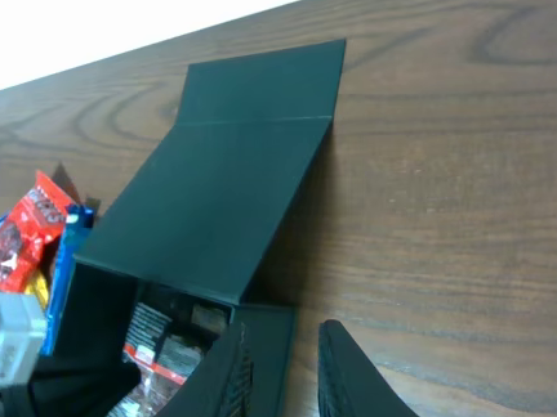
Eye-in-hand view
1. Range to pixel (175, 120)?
47.3 cm.
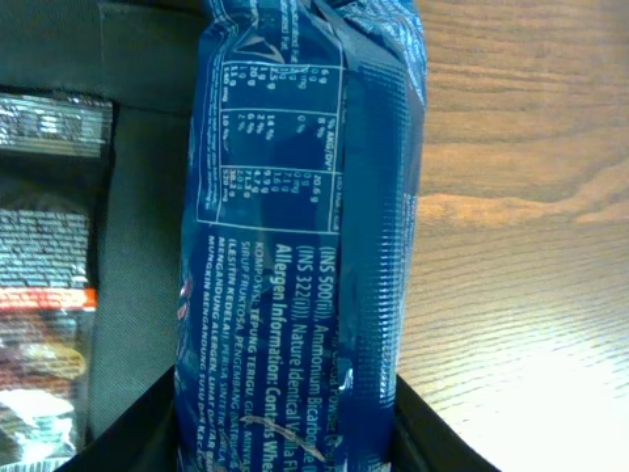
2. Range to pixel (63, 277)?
13.7 cm.
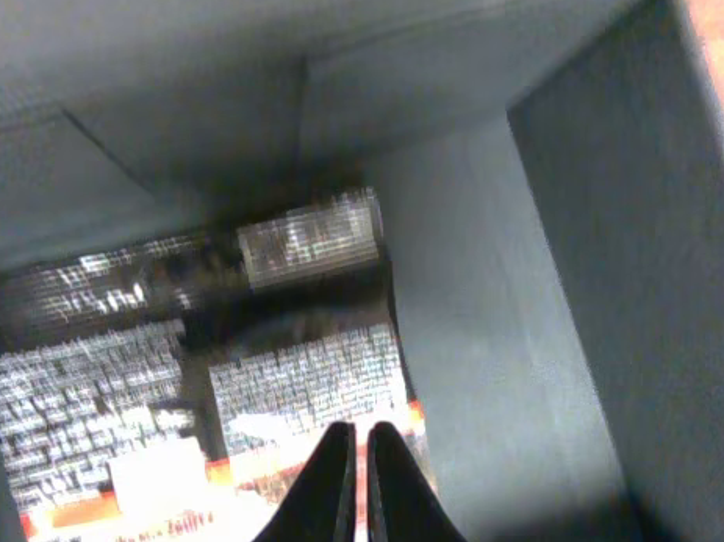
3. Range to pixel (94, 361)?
14.9 cm.
